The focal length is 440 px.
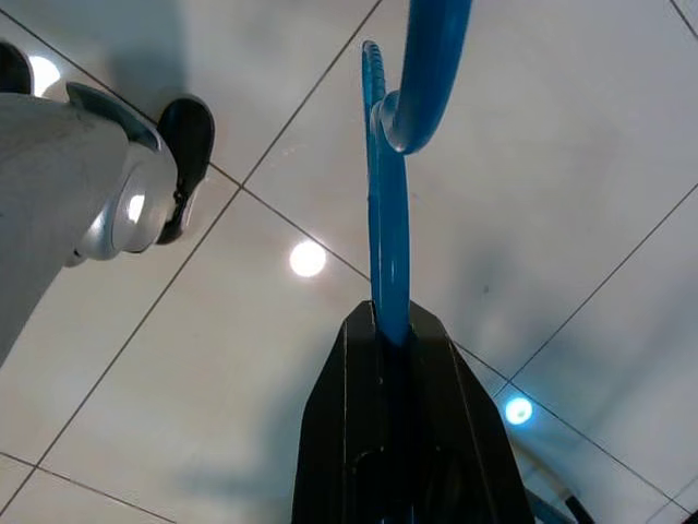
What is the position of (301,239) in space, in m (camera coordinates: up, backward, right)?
(0.023, -0.648, -0.072)

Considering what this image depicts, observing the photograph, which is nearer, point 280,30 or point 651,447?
point 280,30

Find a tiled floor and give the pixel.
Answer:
(566, 164)

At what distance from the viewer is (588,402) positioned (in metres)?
0.845

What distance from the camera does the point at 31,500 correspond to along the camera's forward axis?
71.1cm

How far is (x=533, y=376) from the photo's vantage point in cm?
79.9

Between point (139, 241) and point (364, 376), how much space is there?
331 mm

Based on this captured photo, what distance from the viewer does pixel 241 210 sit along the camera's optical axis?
0.621 metres

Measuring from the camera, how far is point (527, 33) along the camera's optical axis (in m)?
0.581

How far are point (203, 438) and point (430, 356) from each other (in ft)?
2.486

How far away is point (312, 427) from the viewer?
2.69 inches

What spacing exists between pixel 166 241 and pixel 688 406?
40.96 inches

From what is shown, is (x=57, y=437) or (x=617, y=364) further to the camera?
(x=617, y=364)

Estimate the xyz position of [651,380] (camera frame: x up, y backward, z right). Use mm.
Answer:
(-245, -857, 591)

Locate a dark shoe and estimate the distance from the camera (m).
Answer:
(189, 153), 0.558 m

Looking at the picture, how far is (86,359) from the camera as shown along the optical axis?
64.8 centimetres

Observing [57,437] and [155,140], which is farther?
[57,437]

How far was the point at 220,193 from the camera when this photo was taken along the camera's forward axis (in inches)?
24.08

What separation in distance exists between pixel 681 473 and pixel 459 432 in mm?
1204

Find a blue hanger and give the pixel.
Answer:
(387,217)
